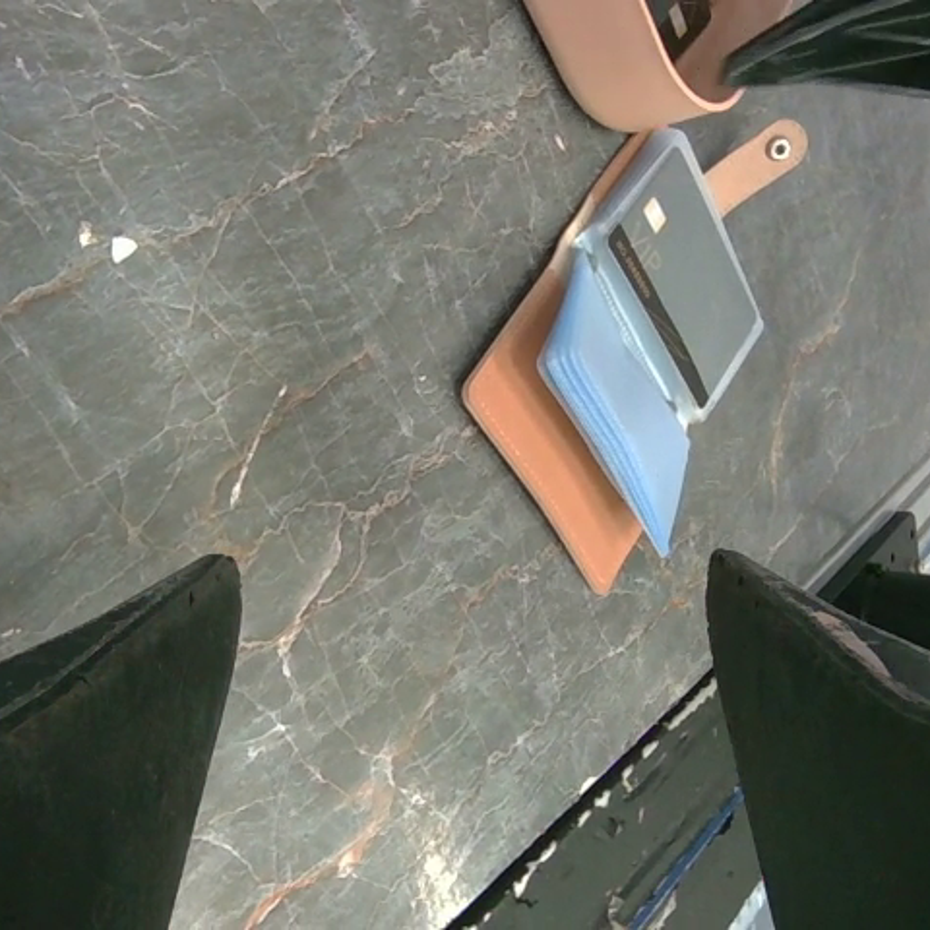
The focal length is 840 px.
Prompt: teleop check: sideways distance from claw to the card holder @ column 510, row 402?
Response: right 0.012 metres

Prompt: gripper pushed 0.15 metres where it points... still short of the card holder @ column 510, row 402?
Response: nope

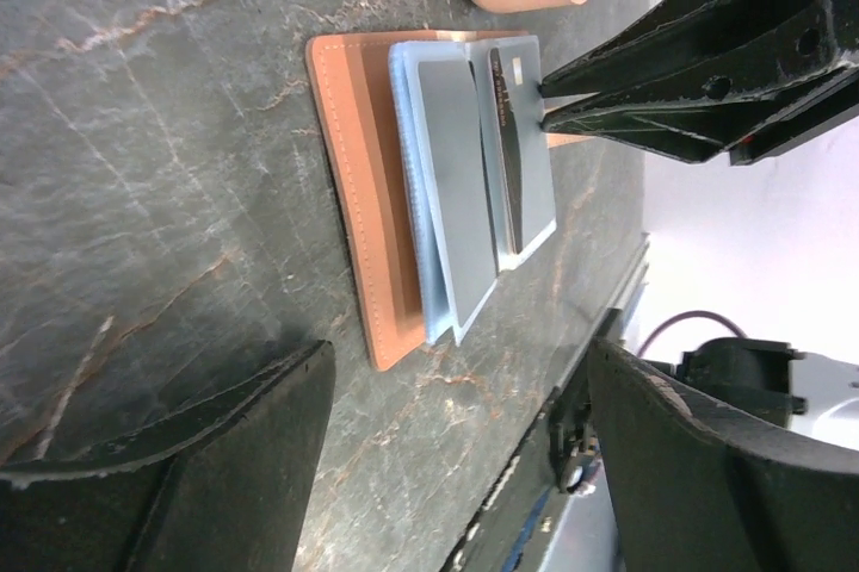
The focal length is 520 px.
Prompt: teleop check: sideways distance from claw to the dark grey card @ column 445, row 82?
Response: left 0.003 metres

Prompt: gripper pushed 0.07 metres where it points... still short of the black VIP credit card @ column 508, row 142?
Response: yep

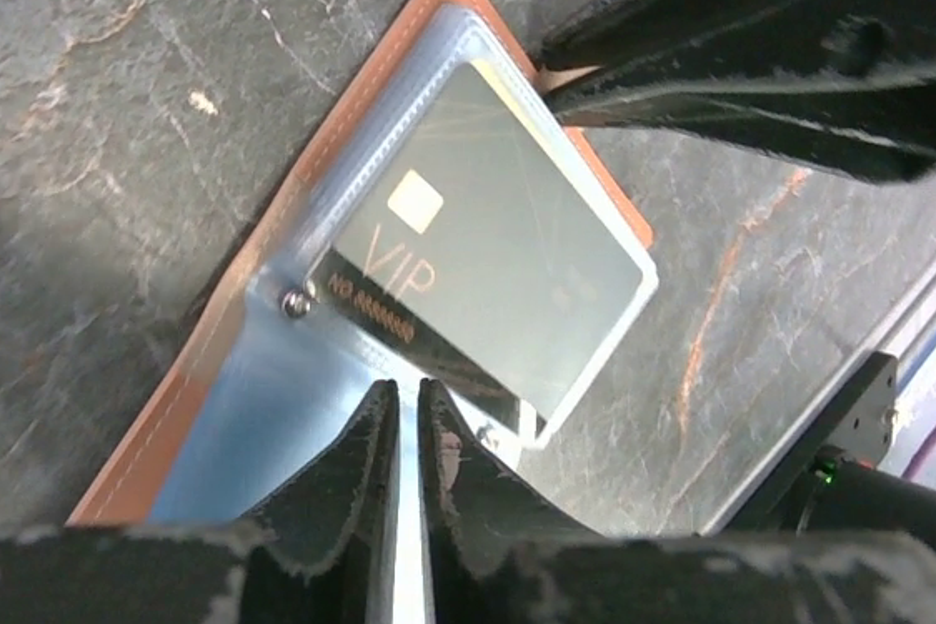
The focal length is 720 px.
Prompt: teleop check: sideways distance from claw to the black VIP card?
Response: right 0.015 metres

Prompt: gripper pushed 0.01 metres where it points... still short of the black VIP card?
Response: yep

